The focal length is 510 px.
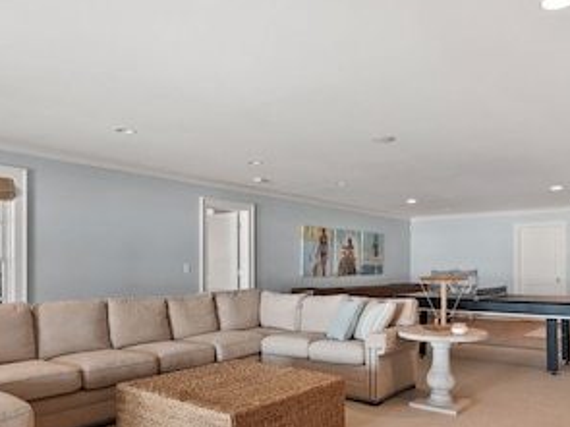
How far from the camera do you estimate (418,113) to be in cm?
379

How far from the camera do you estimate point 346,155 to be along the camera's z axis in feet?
17.1

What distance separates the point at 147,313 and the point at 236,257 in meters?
2.83

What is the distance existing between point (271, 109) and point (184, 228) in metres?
2.99

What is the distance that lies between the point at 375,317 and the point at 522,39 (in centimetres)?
260

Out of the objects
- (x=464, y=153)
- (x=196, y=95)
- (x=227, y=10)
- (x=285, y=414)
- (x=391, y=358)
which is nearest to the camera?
(x=227, y=10)

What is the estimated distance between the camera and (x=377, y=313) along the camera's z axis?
446 cm

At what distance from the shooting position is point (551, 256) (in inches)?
380

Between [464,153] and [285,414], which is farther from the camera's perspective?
[464,153]

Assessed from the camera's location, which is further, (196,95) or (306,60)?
(196,95)

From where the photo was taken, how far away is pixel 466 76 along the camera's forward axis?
10.0ft

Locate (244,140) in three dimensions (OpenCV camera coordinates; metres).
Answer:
(-0.34, -0.62, 4.62)

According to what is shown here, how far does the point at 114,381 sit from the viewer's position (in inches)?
146

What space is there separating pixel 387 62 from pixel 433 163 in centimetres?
286

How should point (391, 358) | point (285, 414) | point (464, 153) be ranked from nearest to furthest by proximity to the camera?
1. point (285, 414)
2. point (391, 358)
3. point (464, 153)

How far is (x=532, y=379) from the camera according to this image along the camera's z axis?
15.8 feet

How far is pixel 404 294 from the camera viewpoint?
356 inches

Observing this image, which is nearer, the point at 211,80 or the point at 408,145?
the point at 211,80

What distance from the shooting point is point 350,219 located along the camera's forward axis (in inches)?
373

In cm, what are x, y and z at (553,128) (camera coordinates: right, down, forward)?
(217, -67, 412)

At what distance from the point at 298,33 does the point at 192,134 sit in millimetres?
2090

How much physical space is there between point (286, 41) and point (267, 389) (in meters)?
1.97

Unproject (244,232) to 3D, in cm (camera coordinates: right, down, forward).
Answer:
(-56, 31, 742)
